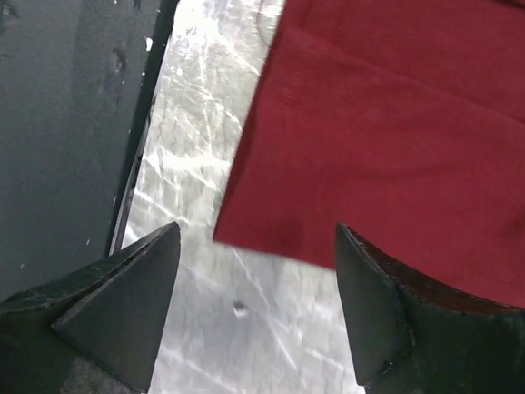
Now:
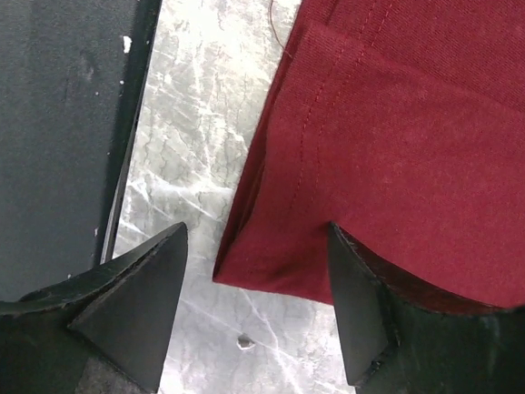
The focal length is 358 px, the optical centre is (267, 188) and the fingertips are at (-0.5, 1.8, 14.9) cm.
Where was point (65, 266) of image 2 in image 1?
[86, 233]
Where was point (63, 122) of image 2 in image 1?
[94, 105]
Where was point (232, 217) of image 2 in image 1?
[228, 188]
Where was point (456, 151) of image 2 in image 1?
[406, 127]
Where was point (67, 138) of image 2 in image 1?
[97, 119]
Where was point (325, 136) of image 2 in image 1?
[302, 116]
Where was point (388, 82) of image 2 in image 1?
[349, 72]
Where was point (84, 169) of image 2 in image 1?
[109, 145]
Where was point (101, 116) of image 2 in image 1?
[125, 101]
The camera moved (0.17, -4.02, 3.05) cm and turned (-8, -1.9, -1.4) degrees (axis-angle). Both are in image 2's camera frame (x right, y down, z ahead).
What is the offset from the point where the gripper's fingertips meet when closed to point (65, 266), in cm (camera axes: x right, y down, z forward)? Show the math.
Same point in image 1: (86, 233)
Lens distortion: small
Without the rotation = (86, 233) rotated by (8, 1.9, 1.4) degrees = (101, 178)
Shift in y = 178 - 266 = -88 px
Pixels from centre = 178 - 188 = -10 px
Depth = (focal length * move down - pixels from centre * move ahead) / shift = (358 * (-4.02) - (-10) * 3.05) / (-88) = (-1439.16 - (-30.5)) / (-88) = -1408.66 / (-88) = 16.0 cm
Right of the camera = (x - centre x) * depth / focal length = (65 - 267) * 16.0 / 358 = -9.0 cm
Down from the camera = (y - centre y) * depth / focal length = (266 - 188) * 16.0 / 358 = 3.5 cm
Offset = (right, down, depth) - fingertips = (-9.0, 3.5, 16.0) - (-0.5, 1.8, 14.9) = (-8.5, 1.7, 1.1) cm
Between the fingers? no
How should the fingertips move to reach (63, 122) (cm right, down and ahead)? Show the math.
Same point in image 1: (94, 105)
Lens distortion: small
Without the rotation = (94, 105) rotated by (8, 1.9, 1.4) degrees = (104, 48)
Shift in y = 48 - 122 = -74 px
Pixels from centre = 48 - 188 = -140 px
Depth = (focal length * move down - pixels from centre * move ahead) / shift = (358 * (-4.02) - (-140) * 3.05) / (-74) = (-1439.16 - (-427)) / (-74) = -1012.16 / (-74) = 13.7 cm
Right of the camera ≈ -8.0 cm
Down from the camera ≈ -2.5 cm
Offset = (right, down, depth) - fingertips = (-8.0, -2.5, 13.7) - (-0.5, 1.8, 14.9) = (-7.5, -4.3, -1.2) cm
Between the fingers? no
